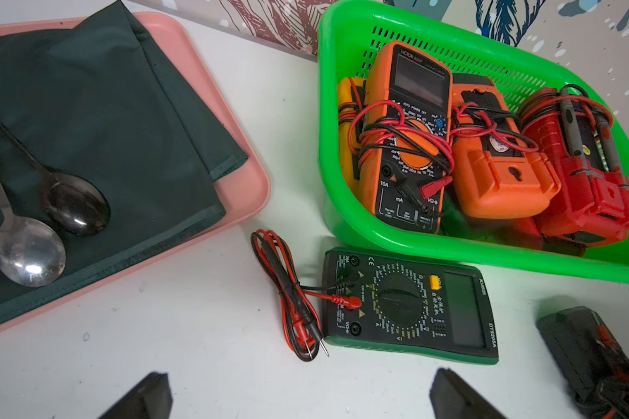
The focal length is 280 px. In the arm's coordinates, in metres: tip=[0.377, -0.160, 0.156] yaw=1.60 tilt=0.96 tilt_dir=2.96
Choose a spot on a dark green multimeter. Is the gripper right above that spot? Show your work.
Dark green multimeter: at (408, 303)
Where the gripper would land: (252, 375)
Gap right in the image ~ 0.131 m
Gap up in the image ~ 0.052 m
Image right, in the arm's axes = (cos(yaw), sin(yaw)) = (cos(1.60), sin(1.60)) = (-0.029, 1.000)
Image up, in the arm's axes = (-sin(yaw), cos(yaw)) = (-1.000, -0.029)
Move = gap right * image right + gap up * image up = 0.131 * (-0.029, 1.000) + 0.052 * (-1.000, -0.029) = (-0.056, 0.129) m
New position = tip + move = (0.377, -0.160) + (-0.056, 0.129) = (0.321, -0.031) m
Length of the move = sqrt((-0.056)**2 + 0.129**2) = 0.141 m
Lined up (within 0.02 m)? 0.141 >= 0.02, so no
